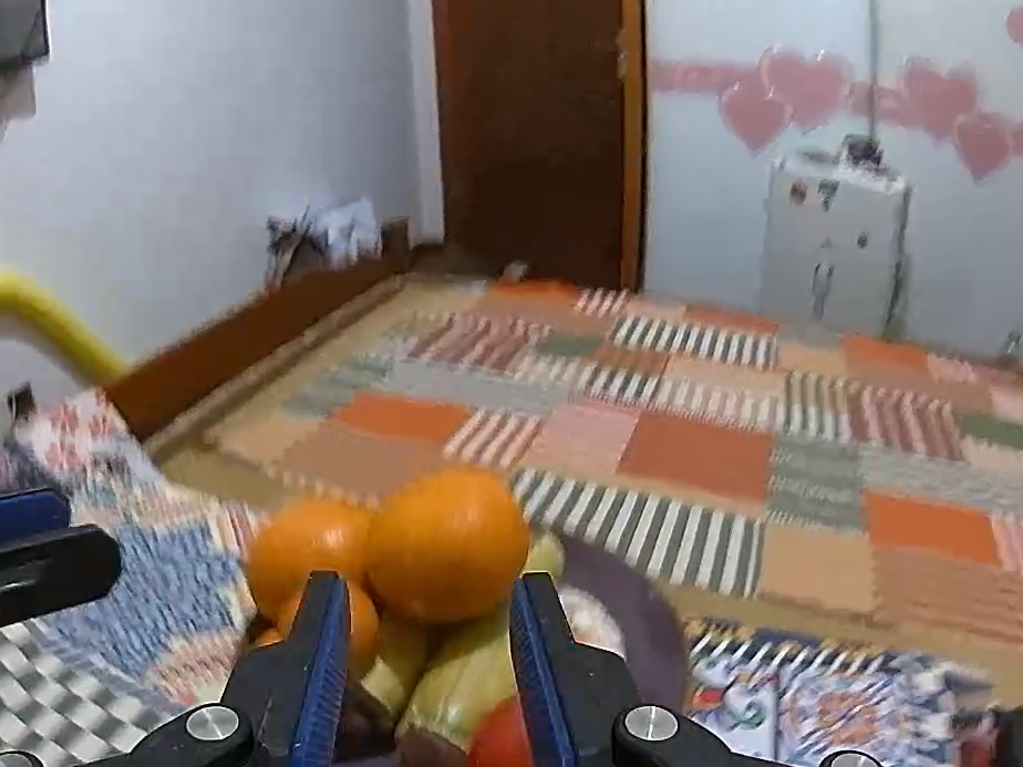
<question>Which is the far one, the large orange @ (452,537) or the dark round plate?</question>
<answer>The dark round plate</answer>
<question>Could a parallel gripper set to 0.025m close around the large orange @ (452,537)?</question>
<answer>No</answer>
